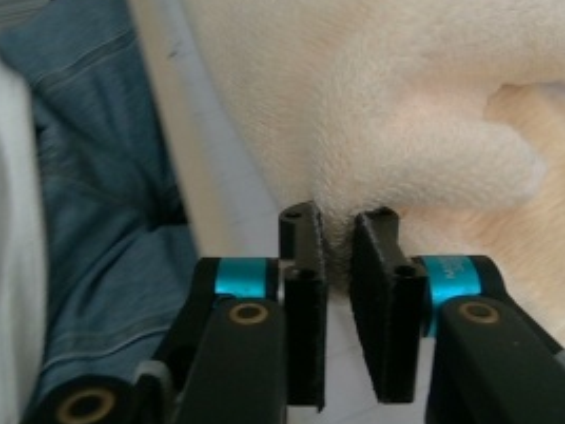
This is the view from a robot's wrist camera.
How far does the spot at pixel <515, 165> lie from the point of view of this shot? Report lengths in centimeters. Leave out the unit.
11.6

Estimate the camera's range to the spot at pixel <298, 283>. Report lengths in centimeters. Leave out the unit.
7.7

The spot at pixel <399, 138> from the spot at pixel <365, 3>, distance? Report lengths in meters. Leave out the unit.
0.041

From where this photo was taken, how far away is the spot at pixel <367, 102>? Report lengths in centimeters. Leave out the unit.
11.5

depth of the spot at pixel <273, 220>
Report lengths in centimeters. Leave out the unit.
17.6

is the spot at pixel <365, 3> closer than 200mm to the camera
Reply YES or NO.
YES.

